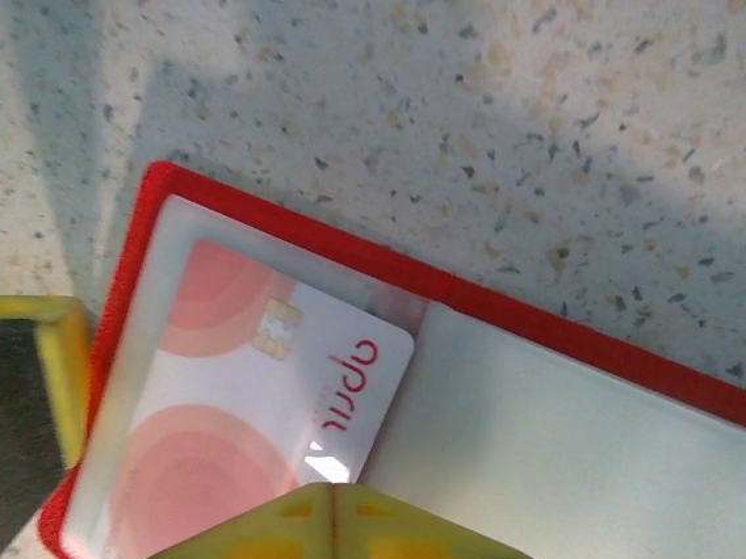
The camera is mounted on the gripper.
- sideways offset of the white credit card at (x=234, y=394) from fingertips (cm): 2 to the left
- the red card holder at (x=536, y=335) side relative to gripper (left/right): right
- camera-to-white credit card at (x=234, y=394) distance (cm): 11
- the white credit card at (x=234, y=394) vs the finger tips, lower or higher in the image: higher
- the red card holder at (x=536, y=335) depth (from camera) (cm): 9
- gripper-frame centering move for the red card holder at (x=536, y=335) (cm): 4 to the right; 3 up
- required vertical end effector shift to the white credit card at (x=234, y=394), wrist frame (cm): 1 up
